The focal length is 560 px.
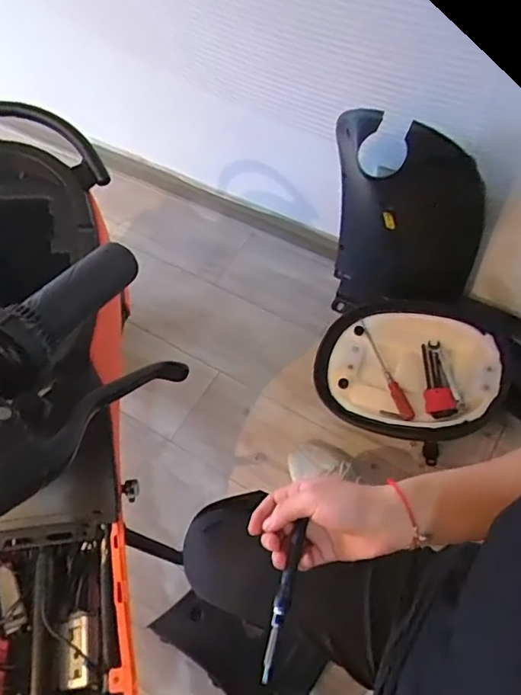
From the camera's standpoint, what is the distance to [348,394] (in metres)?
1.180

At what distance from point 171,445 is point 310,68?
2.595ft

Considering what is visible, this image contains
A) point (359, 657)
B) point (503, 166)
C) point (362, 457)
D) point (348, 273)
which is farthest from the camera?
point (348, 273)

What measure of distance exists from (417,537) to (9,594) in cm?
71.8

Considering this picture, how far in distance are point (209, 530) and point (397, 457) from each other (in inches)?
23.21

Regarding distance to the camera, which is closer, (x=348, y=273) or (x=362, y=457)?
(x=362, y=457)

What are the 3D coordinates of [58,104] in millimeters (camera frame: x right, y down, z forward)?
(-624, -751, 1713)

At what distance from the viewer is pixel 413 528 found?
1.579 ft

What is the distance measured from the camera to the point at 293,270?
1.460 metres

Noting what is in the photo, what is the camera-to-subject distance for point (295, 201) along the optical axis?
1.421 m

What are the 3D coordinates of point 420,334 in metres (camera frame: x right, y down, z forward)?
(0.349, -0.029, 1.216)

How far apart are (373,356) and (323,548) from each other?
0.748 m

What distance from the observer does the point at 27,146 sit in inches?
30.68

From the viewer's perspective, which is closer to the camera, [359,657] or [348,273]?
[359,657]

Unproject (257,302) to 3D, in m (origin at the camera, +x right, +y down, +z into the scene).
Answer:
(-0.007, -0.116, 1.447)

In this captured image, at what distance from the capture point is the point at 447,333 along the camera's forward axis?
1178 millimetres

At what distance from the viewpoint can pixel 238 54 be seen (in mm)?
1061

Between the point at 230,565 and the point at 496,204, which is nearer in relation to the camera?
the point at 230,565

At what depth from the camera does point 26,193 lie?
31.11 inches

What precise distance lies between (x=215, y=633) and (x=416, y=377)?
0.648 metres

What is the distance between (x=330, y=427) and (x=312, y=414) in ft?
0.163

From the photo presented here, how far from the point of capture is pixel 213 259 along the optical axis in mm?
1524

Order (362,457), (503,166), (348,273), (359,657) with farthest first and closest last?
(348,273) → (362,457) → (503,166) → (359,657)
